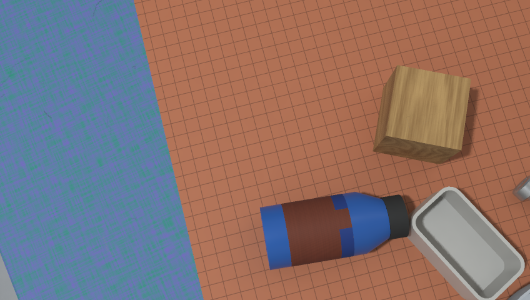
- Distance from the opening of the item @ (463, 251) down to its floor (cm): 3 cm
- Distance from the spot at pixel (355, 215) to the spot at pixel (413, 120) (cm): 8 cm
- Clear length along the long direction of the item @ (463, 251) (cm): 7 cm
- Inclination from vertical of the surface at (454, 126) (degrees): 90°
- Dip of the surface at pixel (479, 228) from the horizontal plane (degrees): 90°
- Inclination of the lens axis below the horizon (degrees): 78°
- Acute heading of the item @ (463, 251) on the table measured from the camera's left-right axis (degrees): 49°
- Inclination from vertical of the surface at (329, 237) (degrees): 70°
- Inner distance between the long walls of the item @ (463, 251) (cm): 4 cm
